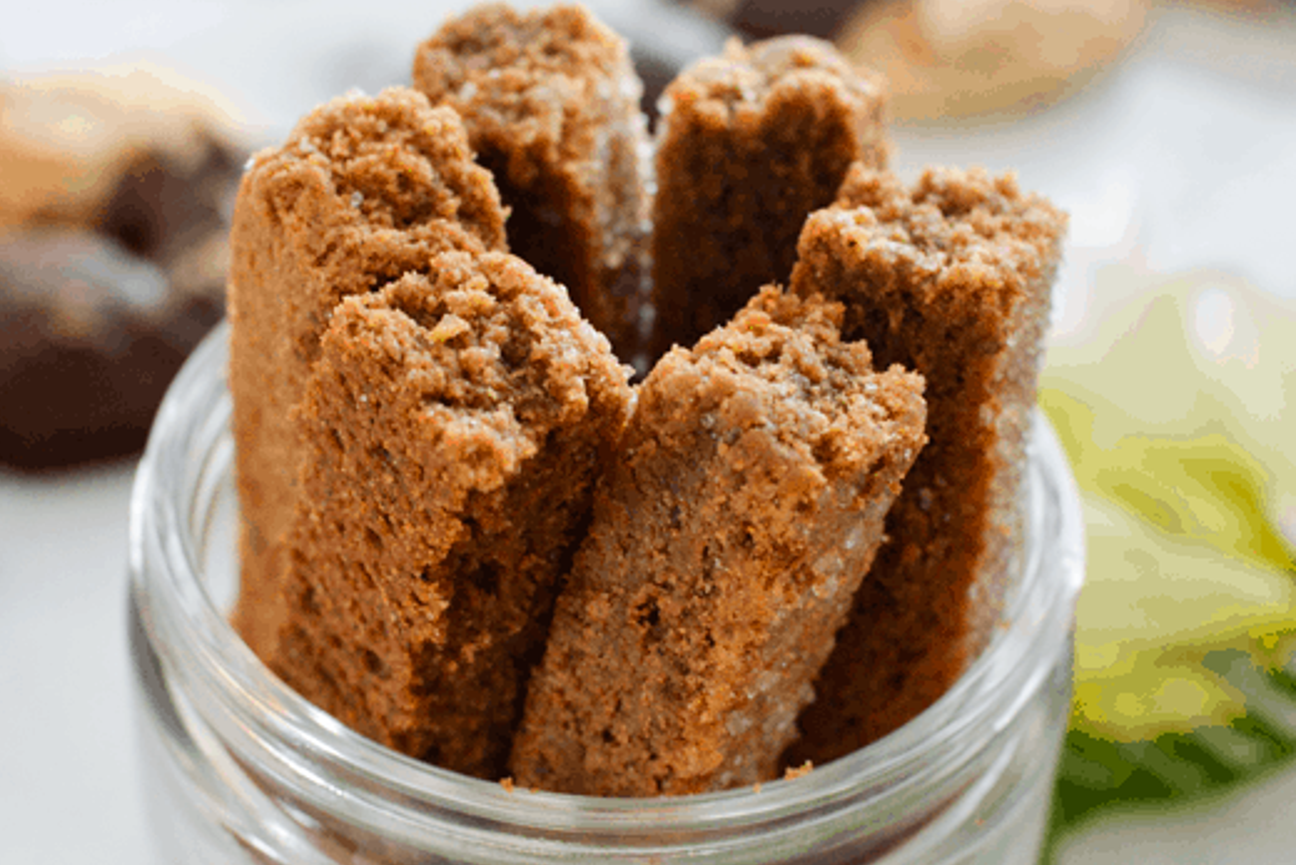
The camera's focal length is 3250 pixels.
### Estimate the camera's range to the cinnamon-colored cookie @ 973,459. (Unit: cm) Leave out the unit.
26.6

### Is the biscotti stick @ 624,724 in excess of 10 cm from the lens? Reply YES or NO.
YES.

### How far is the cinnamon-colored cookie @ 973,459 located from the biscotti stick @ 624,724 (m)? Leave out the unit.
0.036

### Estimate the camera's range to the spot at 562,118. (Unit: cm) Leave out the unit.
26.7

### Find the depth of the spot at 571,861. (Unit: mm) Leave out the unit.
265

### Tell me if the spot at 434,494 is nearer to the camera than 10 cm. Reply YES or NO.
NO.

